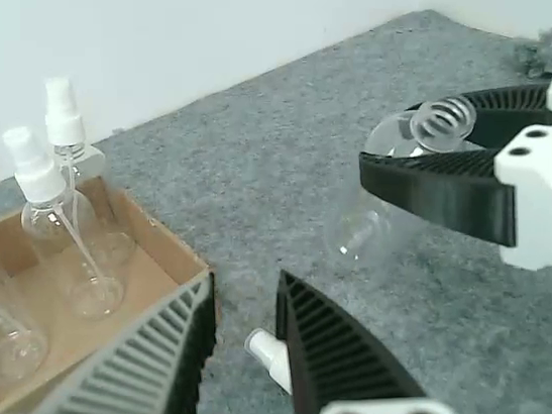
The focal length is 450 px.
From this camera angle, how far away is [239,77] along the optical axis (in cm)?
61.0

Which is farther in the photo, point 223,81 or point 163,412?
point 223,81

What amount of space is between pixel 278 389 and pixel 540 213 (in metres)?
0.20

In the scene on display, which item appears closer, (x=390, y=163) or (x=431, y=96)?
(x=390, y=163)

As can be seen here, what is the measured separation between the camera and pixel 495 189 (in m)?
0.13

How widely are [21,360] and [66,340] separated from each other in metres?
0.03

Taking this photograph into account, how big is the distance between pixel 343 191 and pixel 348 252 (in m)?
0.08

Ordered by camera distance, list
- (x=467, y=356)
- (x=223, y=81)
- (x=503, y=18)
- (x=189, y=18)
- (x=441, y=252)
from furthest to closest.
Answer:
(x=503, y=18) → (x=223, y=81) → (x=189, y=18) → (x=441, y=252) → (x=467, y=356)

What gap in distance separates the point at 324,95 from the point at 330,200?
207mm

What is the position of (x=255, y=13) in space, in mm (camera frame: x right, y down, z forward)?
(-26, -246, 579)

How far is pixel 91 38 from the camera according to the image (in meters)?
0.46

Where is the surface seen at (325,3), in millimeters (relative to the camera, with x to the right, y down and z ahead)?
(70, -289, 649)

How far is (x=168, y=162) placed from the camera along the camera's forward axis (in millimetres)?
479

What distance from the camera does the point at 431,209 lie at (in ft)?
0.50

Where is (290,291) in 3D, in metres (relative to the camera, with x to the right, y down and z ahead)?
(0.004, 0.022, 0.118)

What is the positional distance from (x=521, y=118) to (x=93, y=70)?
1.419 ft

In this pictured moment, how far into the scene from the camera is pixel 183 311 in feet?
0.35

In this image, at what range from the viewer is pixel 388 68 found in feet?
2.04

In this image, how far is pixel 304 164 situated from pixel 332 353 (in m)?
0.38

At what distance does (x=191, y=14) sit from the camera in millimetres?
522

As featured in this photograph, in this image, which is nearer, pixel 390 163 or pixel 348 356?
pixel 348 356

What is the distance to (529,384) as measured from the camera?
0.28 meters

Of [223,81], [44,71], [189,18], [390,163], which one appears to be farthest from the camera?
[223,81]
